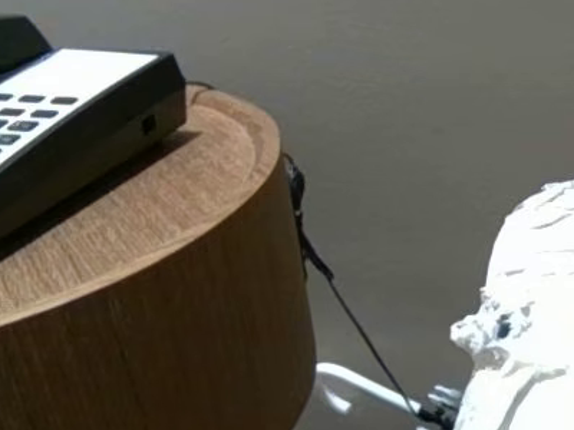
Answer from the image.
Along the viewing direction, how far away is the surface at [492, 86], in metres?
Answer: 0.755 m
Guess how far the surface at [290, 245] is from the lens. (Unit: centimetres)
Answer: 57.0 cm
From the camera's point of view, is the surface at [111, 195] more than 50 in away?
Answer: no
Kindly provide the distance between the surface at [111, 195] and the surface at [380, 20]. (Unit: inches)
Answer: 11.9 in
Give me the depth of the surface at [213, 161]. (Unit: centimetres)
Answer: 59.2 cm
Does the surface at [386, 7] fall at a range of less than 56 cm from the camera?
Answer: no
